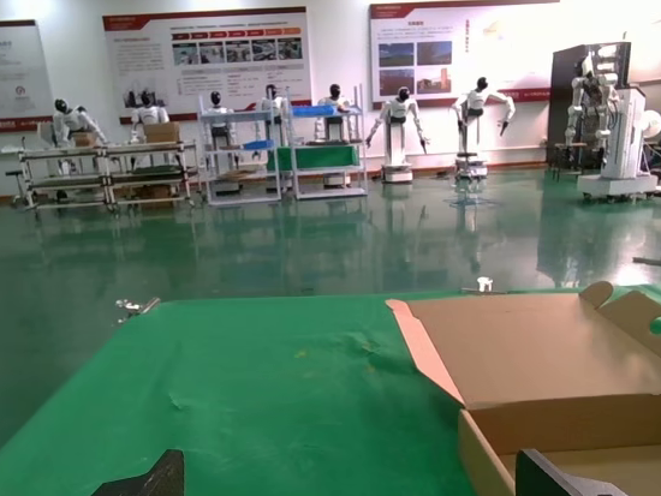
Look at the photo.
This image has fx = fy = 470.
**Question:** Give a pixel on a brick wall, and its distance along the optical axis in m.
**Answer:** Brick wall not visible.

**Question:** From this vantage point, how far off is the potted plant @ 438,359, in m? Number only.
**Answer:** Not visible.

